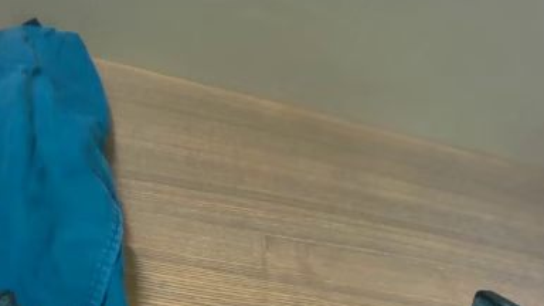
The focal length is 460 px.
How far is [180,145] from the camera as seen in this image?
1.525 feet

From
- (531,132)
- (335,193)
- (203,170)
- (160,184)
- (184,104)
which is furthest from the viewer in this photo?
(531,132)

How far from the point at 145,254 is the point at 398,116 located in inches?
17.63

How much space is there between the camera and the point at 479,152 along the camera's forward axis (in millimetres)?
705

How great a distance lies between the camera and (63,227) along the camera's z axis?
0.838ft

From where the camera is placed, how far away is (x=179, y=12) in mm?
558

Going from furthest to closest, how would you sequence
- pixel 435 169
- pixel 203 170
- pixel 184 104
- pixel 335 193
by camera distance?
pixel 435 169, pixel 184 104, pixel 335 193, pixel 203 170

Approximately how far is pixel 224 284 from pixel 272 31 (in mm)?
354

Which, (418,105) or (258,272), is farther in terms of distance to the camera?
(418,105)

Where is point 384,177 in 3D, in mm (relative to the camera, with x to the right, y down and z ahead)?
(130, 29, 543)

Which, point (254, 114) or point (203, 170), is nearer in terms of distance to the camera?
point (203, 170)

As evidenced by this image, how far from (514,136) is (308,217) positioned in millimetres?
429

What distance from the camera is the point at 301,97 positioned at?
2.079 ft

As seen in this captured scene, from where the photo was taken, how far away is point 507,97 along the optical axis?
2.152ft

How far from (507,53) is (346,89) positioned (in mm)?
216

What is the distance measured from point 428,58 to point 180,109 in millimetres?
332

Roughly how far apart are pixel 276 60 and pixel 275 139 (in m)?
0.121

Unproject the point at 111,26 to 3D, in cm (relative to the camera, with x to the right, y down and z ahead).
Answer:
(-20.0, -15.7, 56.0)

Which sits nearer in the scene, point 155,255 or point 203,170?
point 155,255

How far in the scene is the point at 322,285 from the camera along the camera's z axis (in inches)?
14.16

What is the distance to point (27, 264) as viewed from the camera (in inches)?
8.90

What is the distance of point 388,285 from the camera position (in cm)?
38.4

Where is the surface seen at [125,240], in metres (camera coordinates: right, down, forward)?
(-0.108, 0.064, 0.332)
